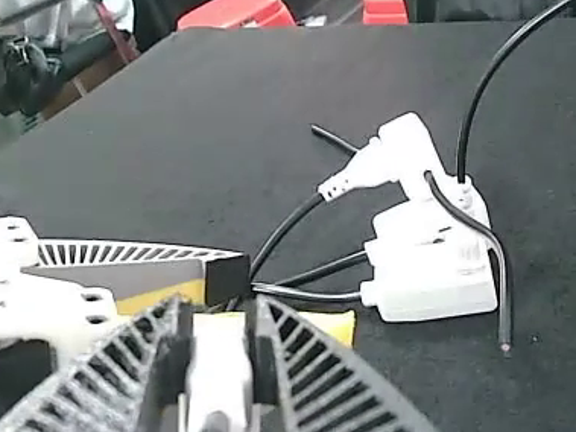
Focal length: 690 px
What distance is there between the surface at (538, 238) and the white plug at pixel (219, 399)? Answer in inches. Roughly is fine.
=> 10 in
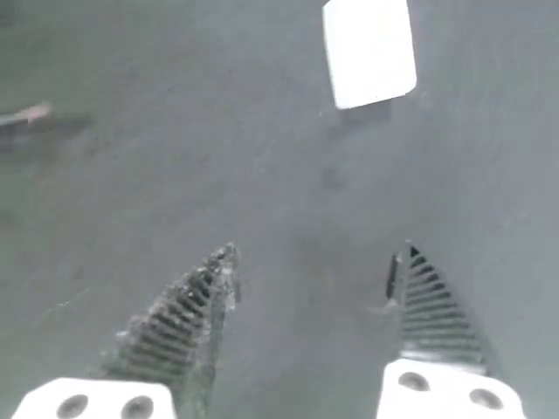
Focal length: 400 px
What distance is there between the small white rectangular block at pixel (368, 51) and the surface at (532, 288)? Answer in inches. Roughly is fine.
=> 8 in
